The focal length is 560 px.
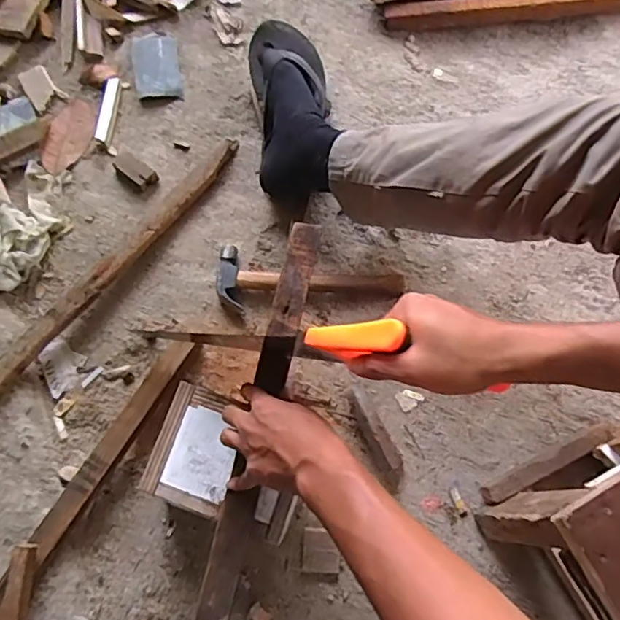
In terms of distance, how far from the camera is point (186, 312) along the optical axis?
0.746 metres

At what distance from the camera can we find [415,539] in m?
0.360

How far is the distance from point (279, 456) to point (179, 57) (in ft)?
2.248

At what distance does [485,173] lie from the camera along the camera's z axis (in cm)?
56.1

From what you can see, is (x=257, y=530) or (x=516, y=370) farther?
(x=257, y=530)

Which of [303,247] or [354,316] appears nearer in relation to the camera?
[303,247]

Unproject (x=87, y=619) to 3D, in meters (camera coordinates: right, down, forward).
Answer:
(-0.244, 0.340, 0.618)

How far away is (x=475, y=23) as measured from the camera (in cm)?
89.8

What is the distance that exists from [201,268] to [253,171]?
16.6cm

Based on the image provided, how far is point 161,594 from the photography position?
2.083 ft

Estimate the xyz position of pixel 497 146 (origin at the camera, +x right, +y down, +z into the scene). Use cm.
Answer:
(18.6, -16.2, 55.7)

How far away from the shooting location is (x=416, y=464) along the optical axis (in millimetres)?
684

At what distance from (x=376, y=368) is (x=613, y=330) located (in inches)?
6.30

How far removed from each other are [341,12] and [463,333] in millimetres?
709

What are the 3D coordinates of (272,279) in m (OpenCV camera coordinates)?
(-0.050, -0.041, 0.741)

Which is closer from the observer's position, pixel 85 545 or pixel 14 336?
pixel 85 545

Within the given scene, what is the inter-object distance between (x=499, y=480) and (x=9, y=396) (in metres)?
0.588

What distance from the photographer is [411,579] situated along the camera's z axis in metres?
0.334

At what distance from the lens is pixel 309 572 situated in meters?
0.640

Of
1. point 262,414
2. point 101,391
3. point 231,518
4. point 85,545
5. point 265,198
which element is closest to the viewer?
point 262,414

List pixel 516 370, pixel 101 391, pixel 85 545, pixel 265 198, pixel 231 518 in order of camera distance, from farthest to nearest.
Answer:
pixel 265 198 → pixel 101 391 → pixel 85 545 → pixel 231 518 → pixel 516 370

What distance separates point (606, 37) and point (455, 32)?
23.4 cm

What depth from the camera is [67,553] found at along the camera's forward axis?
62.8 centimetres
